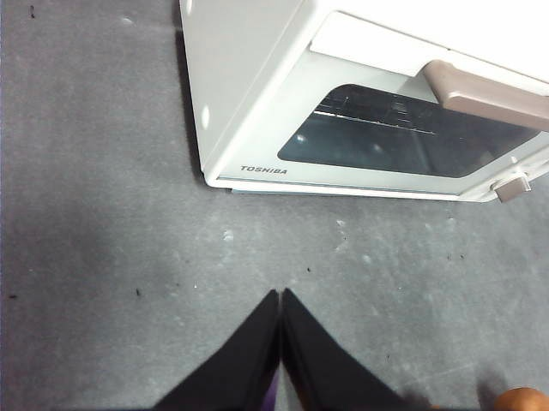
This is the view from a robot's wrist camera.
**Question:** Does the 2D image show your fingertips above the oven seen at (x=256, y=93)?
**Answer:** No

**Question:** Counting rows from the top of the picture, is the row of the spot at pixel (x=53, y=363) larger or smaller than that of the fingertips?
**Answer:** Larger

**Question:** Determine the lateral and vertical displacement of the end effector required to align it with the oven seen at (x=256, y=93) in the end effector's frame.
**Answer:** Left 1.6 cm / up 5.2 cm

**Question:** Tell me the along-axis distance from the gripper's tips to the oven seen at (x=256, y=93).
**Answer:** 13.7 cm

